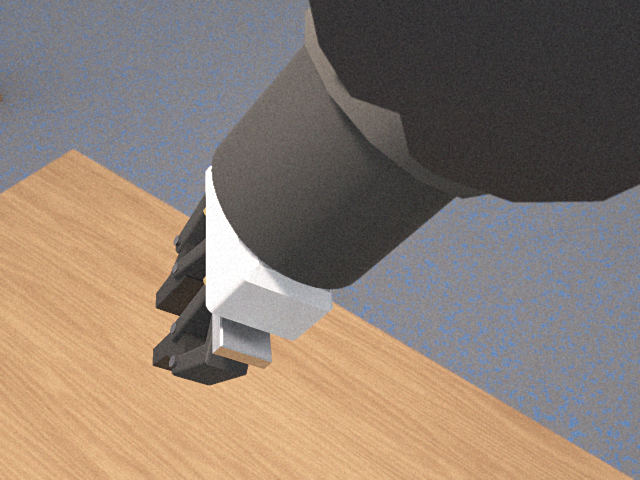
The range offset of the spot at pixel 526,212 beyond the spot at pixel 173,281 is 1.678 meters.
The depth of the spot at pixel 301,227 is 0.242 meters.
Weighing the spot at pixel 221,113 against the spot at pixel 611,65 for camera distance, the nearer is the spot at pixel 611,65.
